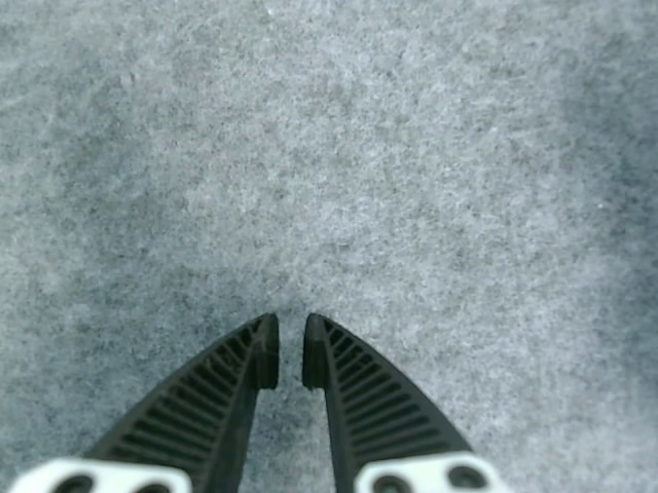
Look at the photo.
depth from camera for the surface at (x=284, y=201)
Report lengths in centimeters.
The camera is 15.1 centimeters from the surface at (x=284, y=201).

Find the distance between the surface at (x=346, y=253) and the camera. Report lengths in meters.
The depth is 0.146 meters.

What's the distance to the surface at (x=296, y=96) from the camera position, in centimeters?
I'd say 15.4 centimeters.

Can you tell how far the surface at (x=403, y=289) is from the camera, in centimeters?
Looks like 14.2 centimeters.

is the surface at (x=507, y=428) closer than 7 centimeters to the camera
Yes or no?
No.

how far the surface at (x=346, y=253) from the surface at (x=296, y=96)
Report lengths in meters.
Around 0.055 meters, point to point.

